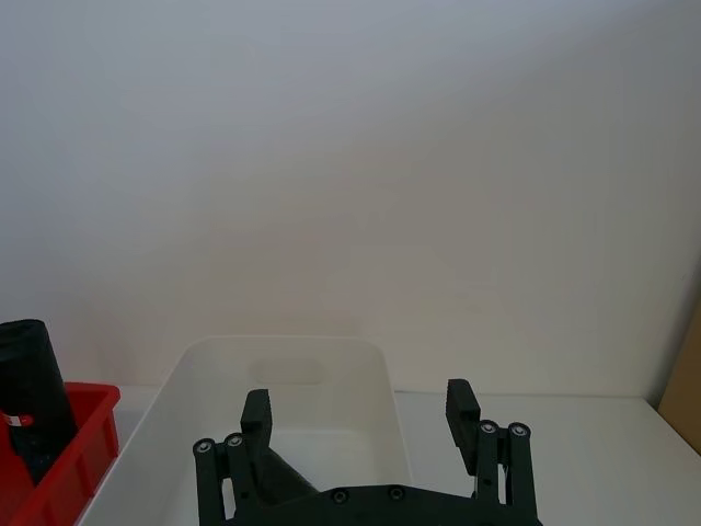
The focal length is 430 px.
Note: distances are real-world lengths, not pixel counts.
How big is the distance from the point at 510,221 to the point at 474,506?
15.21 inches

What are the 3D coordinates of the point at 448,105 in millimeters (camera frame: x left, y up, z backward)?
(-96, 151, -412)

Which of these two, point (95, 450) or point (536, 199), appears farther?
point (536, 199)

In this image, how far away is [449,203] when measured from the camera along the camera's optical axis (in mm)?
448

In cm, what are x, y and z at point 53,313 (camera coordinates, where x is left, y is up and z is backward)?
(34.7, -5.9, -50.3)

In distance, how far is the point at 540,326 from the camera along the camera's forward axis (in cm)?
50.2

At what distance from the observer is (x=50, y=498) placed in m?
0.317

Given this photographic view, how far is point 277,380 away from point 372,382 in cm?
10.3

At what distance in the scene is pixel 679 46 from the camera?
1.270ft

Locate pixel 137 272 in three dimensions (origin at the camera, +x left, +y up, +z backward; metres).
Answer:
(0.237, -0.010, -0.482)

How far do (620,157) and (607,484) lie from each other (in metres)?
0.320

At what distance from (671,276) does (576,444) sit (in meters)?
0.213

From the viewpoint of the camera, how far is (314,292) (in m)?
0.489

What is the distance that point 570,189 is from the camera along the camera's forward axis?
1.443 feet

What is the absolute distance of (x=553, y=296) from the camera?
0.487 m

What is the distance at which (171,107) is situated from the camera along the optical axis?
1.367 ft

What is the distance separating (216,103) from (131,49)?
0.088 meters

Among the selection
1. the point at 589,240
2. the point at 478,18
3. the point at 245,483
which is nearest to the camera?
the point at 245,483

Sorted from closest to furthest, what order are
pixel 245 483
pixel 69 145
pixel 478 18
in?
pixel 245 483 → pixel 478 18 → pixel 69 145

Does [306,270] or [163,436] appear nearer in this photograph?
[163,436]

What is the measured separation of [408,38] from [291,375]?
346 mm

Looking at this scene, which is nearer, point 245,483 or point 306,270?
point 245,483

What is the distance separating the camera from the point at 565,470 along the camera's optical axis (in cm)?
42.5
